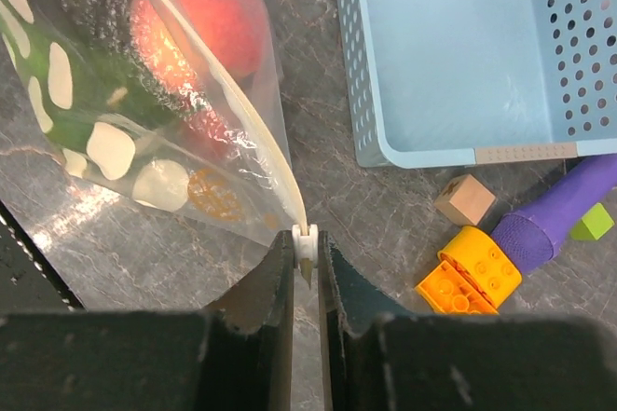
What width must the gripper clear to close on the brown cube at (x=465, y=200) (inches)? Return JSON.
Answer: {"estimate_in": 1.4}
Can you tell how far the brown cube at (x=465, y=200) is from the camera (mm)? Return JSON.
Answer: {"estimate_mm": 319}
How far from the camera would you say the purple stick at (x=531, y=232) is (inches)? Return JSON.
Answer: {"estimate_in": 12.1}
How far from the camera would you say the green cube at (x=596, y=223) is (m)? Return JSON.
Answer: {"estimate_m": 0.341}
